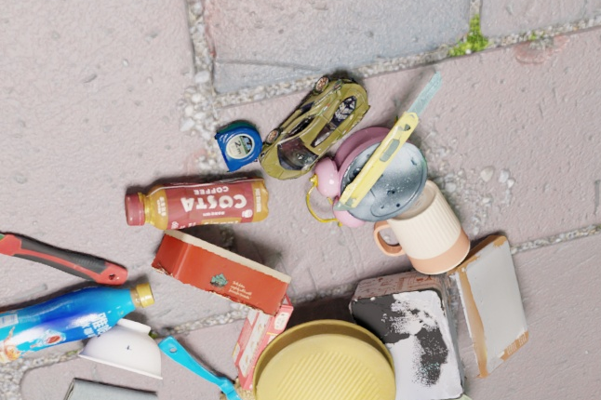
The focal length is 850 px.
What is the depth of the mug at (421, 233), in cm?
115.2
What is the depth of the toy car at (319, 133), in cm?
104.5
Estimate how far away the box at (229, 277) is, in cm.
110.4
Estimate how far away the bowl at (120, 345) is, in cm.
115.4
